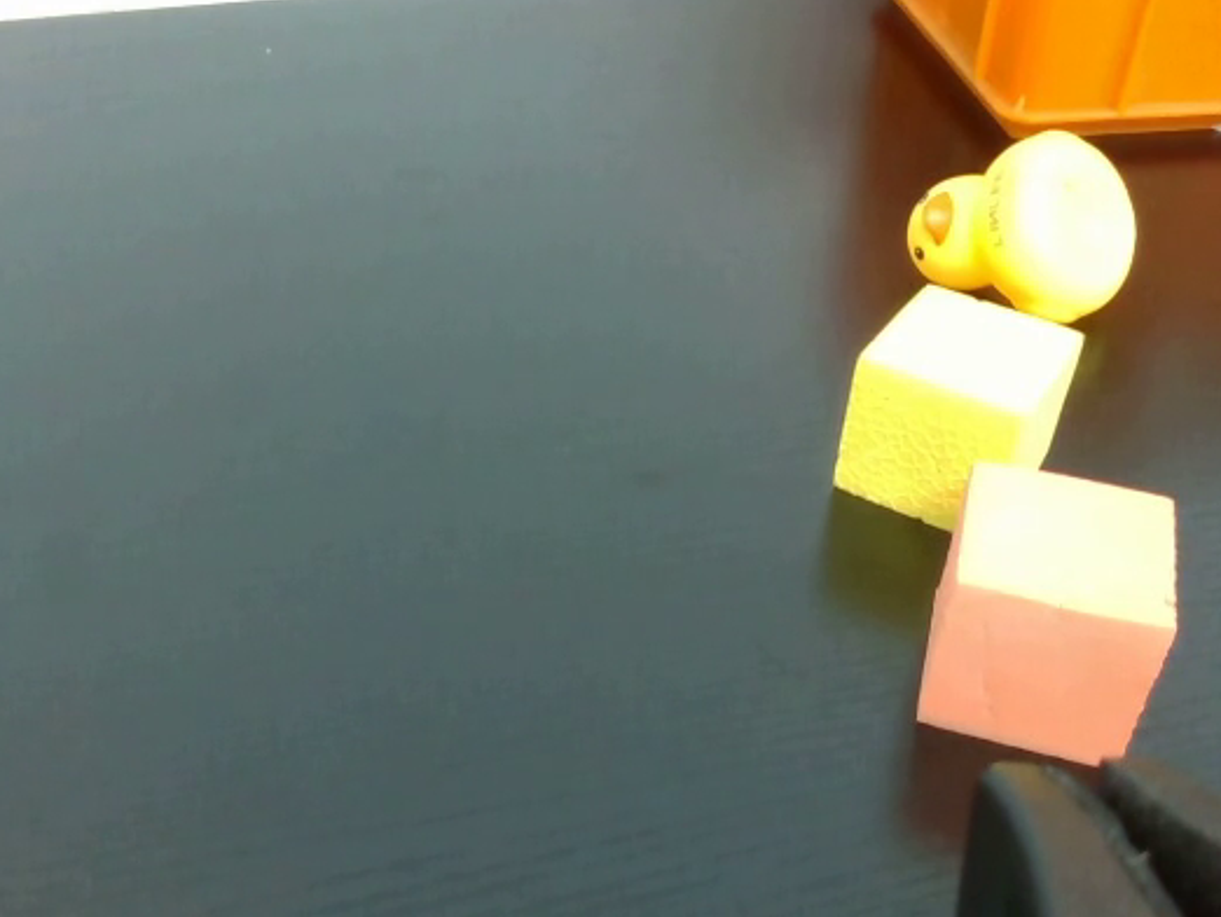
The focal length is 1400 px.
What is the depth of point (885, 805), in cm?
23.4
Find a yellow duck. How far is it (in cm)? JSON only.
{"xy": [1039, 228], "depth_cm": 32.0}
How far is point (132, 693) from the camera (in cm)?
25.6
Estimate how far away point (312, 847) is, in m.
0.23
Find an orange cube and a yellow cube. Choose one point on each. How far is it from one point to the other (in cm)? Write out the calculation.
Orange cube: pixel (1056, 607), depth: about 22.4 cm
Yellow cube: pixel (962, 380), depth: about 26.9 cm
Difference in the image plane: about 4.0 cm
Depth difference = 26.9 - 22.4 = 4.5 cm
Distance = sqrt(difference in the image plane^2 + depth difference^2) = sqrt(4.0^2 + 4.5^2) = 6.0 cm
